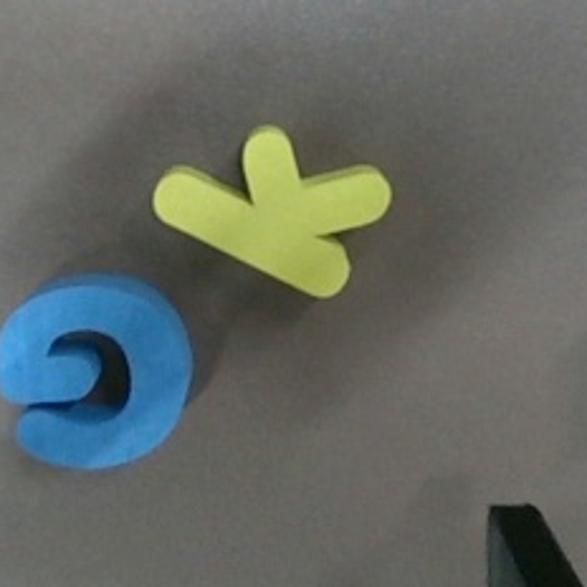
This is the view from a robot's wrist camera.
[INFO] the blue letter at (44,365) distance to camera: 158 mm
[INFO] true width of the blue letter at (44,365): 30 mm
